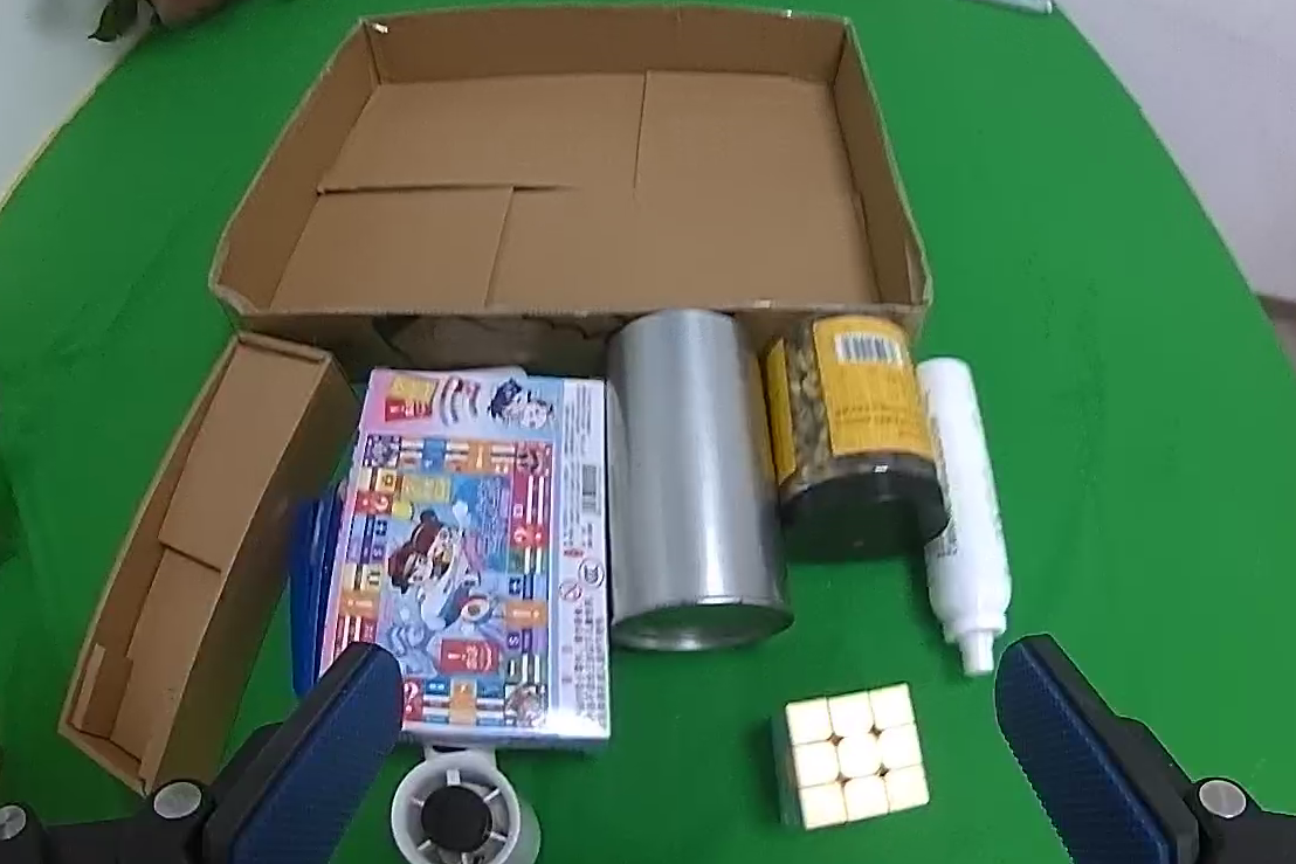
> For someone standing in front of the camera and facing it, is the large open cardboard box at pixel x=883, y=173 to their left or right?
left
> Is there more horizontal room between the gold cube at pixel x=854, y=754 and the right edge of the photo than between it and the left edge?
no
